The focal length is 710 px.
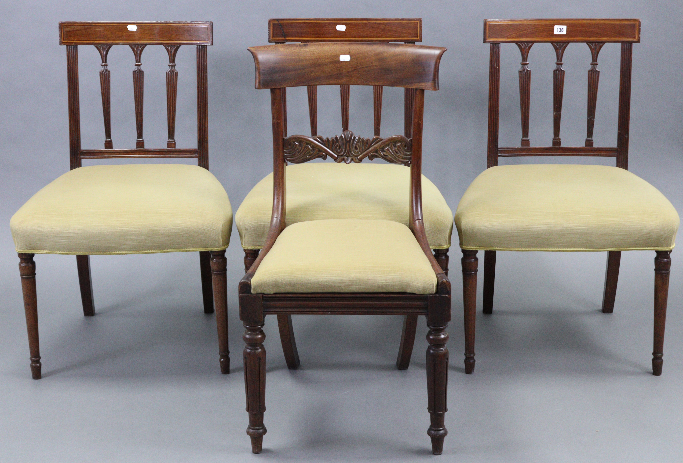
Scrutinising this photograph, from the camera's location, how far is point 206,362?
223 centimetres

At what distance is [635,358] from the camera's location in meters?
2.24

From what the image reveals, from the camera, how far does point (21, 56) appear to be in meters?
3.27

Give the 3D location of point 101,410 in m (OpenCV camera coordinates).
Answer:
(-0.66, 0.49, 1.95)

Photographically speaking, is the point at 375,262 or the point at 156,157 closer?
the point at 375,262

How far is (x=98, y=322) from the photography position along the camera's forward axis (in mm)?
2545

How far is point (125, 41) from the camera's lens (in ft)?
8.21

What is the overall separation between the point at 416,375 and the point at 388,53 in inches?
37.1

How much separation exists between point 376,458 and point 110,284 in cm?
159

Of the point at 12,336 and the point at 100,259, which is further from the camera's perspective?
the point at 100,259

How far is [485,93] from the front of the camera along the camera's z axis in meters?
3.22

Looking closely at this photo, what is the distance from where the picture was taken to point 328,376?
7.02 feet

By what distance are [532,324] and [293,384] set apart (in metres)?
0.92

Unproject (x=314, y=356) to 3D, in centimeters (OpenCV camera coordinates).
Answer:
(-9, 40, 227)

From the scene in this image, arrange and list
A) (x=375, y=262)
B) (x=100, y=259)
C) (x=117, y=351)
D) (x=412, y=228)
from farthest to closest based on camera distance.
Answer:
(x=100, y=259), (x=117, y=351), (x=412, y=228), (x=375, y=262)

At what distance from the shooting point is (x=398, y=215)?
2047 mm

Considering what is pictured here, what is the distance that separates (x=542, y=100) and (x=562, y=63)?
2.72 ft

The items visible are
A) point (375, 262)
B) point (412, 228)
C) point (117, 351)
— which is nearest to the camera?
point (375, 262)

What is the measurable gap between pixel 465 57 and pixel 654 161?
1052 millimetres

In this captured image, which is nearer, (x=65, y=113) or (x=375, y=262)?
(x=375, y=262)

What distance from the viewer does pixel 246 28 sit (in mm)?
3203

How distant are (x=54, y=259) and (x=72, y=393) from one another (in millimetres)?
1241

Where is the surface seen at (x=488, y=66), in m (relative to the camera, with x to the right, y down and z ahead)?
(0.64, -0.72, 3.11)
